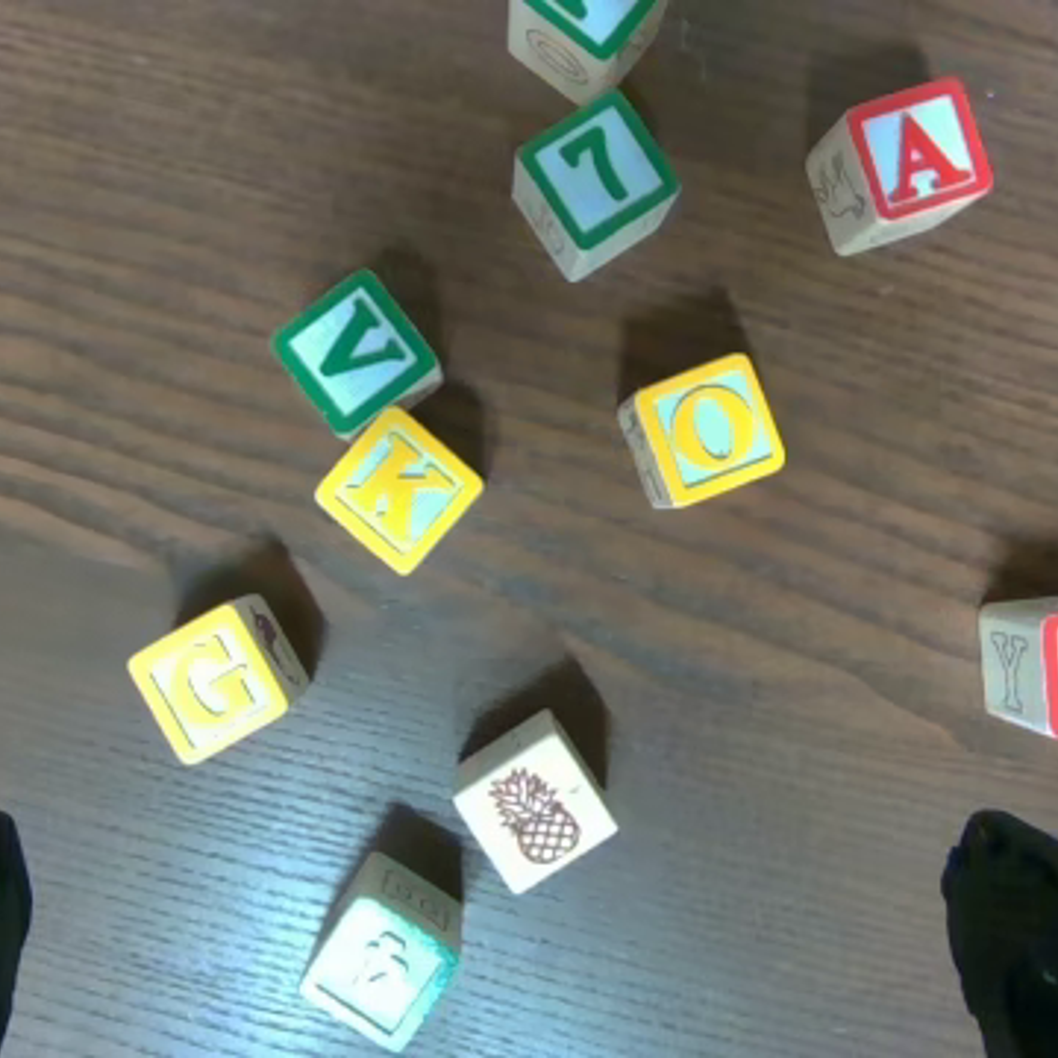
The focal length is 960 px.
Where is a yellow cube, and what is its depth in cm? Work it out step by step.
Location: (401, 486)
Edge pixels: (349, 447), (446, 533)
Size in pixels = sqrt((446 - 349)^2 + (533 - 447)^2) = 130 px
Physical size ≈ 3.1 cm
Distance = focal length * physical size / size in pixels = 960 * 3.1 / 130 = 22.9 cm
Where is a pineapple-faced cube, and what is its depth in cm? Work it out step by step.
Location: (533, 806)
Edge pixels: (477, 840), (587, 766)
Size in pixels = sqrt((587 - 477)^2 + (840 - 766)^2) = 133 px
Physical size ≈ 3.2 cm
Distance = focal length * physical size / size in pixels = 960 * 3.2 / 133 = 23.1 cm
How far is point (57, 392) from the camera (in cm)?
25.8
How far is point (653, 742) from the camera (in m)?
0.258
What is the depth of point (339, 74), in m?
0.257
